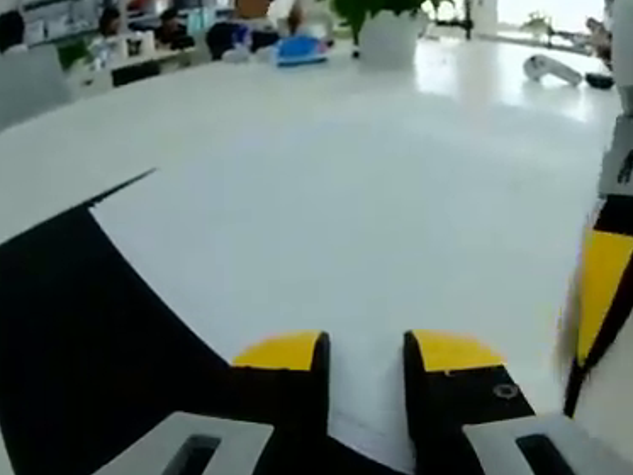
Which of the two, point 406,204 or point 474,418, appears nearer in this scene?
point 474,418

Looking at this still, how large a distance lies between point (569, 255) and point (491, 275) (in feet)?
0.158

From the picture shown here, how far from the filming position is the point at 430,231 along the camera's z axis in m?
0.183

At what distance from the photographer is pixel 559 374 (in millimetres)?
100

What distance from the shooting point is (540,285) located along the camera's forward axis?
13.7 centimetres

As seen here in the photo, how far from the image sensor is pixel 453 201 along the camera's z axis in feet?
0.675

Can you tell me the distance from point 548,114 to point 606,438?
1.375 feet

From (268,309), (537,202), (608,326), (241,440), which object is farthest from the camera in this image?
(537,202)

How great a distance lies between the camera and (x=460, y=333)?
12.6cm

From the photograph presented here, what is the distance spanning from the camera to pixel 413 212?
200 millimetres

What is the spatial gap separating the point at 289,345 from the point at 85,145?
43.3 cm

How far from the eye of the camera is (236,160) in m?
0.289

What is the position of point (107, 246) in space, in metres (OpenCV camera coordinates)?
(-0.128, 0.010, 0.194)

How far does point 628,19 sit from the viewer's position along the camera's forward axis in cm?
8.8

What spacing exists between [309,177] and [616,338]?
21.0cm

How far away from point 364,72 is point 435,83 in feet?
0.582

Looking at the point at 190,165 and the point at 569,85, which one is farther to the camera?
the point at 569,85

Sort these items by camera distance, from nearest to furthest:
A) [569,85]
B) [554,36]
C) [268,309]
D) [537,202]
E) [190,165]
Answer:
[268,309] → [537,202] → [190,165] → [569,85] → [554,36]

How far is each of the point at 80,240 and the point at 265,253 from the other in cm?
13.2

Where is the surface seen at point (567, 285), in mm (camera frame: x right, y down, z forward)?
(112, 26, 133)

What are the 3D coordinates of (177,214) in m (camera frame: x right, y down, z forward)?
(-0.090, -0.012, 0.220)

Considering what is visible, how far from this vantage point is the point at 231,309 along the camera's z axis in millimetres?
149
